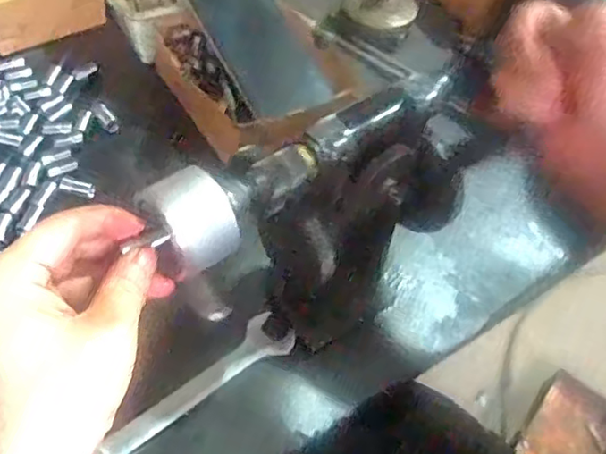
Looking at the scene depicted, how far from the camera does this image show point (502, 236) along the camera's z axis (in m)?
0.55

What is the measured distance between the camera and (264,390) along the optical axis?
408 mm

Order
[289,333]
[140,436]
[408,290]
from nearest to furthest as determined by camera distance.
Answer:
[140,436]
[289,333]
[408,290]

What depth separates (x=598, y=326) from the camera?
3.890 feet

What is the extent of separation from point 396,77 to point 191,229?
0.43 meters

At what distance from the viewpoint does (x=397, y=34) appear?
668mm

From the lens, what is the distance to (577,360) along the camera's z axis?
118.5cm

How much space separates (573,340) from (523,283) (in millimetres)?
746

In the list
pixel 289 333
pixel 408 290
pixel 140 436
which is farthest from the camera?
pixel 408 290

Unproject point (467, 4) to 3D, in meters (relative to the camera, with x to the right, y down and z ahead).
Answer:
(0.168, -0.237, 0.714)

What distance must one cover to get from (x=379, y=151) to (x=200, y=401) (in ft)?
0.63

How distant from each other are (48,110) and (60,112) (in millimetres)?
12

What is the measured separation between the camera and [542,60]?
0.38 m

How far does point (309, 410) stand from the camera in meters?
0.41

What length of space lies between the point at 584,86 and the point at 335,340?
8.47 inches

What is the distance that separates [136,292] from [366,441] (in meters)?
0.34

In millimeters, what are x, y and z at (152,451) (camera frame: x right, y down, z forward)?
(-95, 141, 373)

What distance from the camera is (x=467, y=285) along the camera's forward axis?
51.0cm

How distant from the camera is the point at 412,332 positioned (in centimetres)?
47.0

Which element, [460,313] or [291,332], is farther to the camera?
[460,313]

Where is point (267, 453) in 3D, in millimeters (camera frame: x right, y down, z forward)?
(-24, 146, 396)

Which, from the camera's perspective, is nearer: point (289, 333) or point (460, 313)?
point (289, 333)
